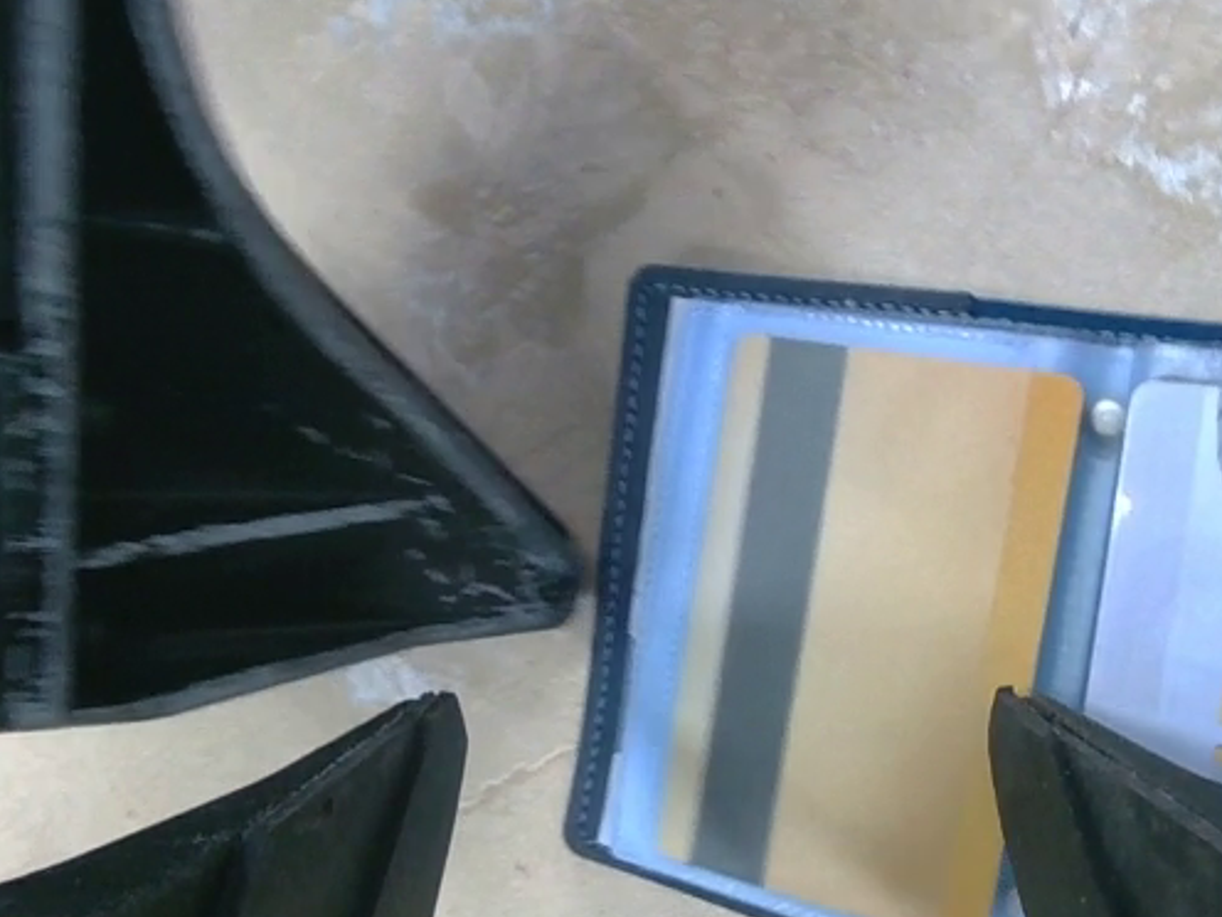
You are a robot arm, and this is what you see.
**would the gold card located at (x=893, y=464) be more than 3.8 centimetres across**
yes

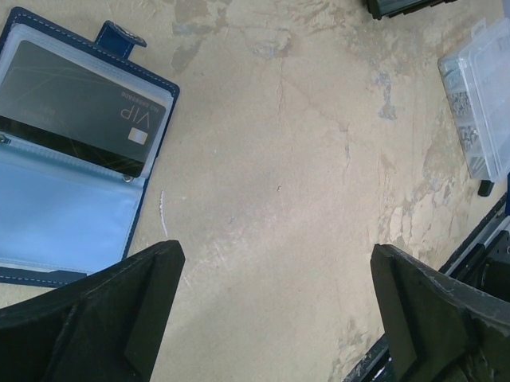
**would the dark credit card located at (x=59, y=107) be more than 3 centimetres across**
yes

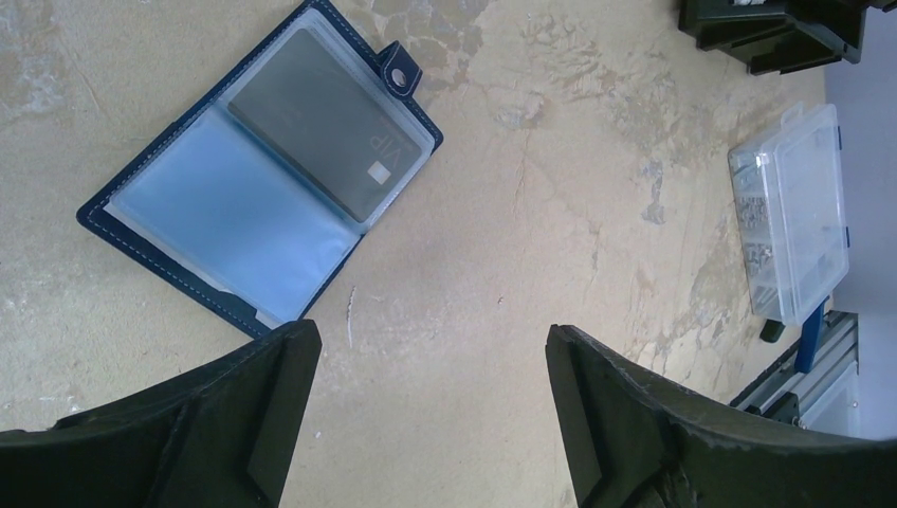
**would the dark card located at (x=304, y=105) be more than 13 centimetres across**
no

